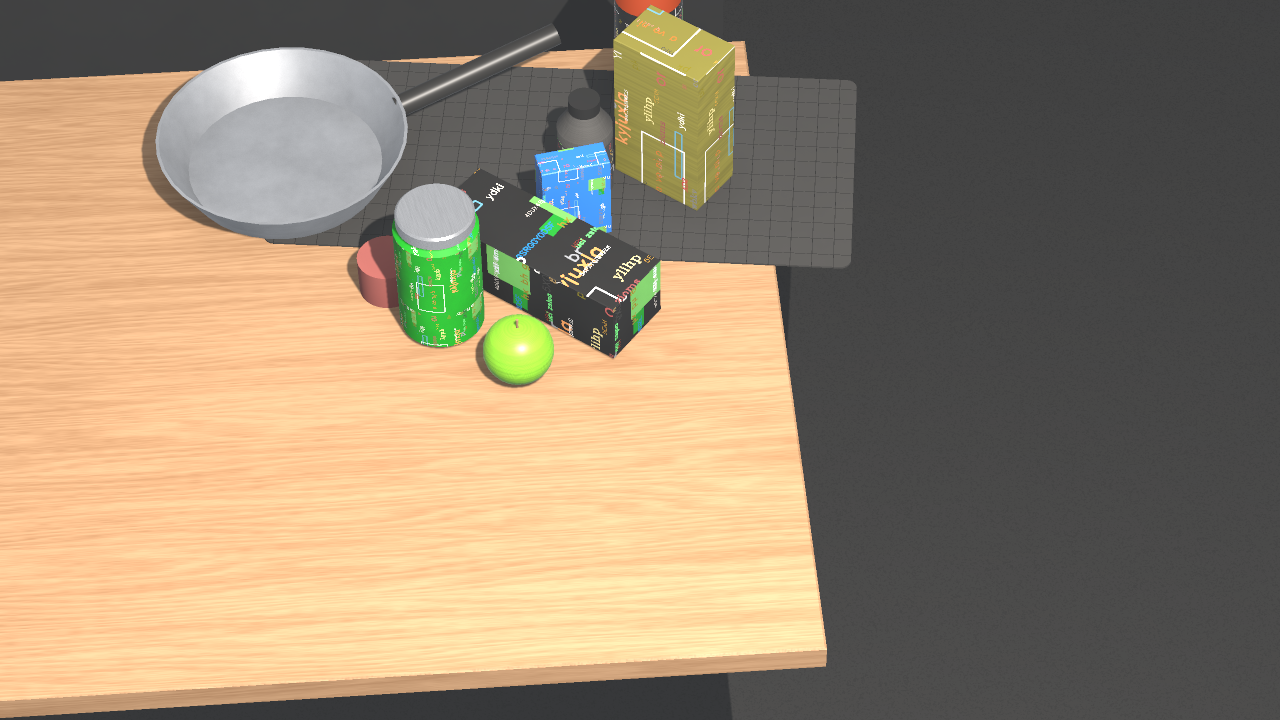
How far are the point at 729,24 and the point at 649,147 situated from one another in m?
1.407

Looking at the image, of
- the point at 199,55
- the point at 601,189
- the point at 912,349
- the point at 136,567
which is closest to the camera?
the point at 136,567

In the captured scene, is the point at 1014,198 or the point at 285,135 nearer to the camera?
the point at 285,135

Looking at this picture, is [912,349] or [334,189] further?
[912,349]

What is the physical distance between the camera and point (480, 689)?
379.3 cm

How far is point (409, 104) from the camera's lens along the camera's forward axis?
10.511ft

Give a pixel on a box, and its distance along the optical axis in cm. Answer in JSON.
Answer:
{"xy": [562, 266], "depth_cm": 302.5}

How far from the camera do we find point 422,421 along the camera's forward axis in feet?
9.826

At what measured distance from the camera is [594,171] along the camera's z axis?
10.103ft

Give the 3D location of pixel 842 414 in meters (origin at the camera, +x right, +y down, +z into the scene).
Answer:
(0.247, 0.066, 4.062)

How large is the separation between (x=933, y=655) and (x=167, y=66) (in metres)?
1.098

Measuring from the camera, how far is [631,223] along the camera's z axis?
10.346 ft

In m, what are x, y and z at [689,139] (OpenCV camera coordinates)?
(0.046, -0.205, 3.099)

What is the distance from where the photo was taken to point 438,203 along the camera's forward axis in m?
2.974

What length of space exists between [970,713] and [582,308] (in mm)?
970

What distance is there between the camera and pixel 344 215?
313.0 cm

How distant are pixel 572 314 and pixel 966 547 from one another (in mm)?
1030

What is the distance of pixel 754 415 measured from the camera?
2.997 metres
